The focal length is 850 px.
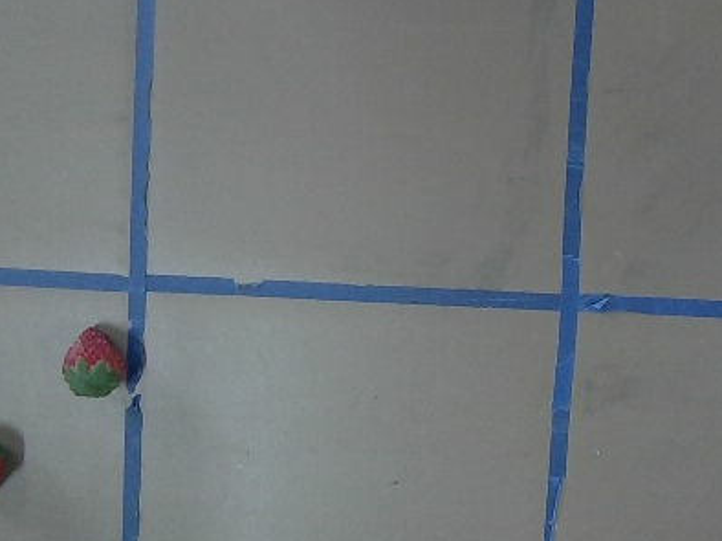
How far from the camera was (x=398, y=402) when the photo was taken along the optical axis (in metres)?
0.488

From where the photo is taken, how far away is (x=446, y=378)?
484mm

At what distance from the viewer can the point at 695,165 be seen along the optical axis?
1.510 feet

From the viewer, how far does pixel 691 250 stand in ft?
1.523

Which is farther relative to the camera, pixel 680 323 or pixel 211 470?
pixel 211 470

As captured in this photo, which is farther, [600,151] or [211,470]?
[211,470]

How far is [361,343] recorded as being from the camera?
1.600 ft

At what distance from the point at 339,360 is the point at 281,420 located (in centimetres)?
4.9

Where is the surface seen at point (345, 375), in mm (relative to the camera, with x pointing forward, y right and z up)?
(490, -9, -60)

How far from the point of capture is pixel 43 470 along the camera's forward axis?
20.16 inches

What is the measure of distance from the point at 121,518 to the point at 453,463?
195mm

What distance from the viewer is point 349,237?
0.484 meters

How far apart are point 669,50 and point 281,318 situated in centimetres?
26.4

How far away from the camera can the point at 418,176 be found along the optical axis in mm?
477

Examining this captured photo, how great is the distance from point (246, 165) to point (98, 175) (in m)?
0.083

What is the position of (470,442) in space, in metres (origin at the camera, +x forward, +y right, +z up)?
(0.486, 0.063, -0.099)

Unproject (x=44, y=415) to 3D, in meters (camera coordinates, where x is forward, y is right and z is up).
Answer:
(0.509, -0.180, -0.083)

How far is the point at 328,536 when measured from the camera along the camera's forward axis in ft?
1.636

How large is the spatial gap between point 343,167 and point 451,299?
0.096 metres
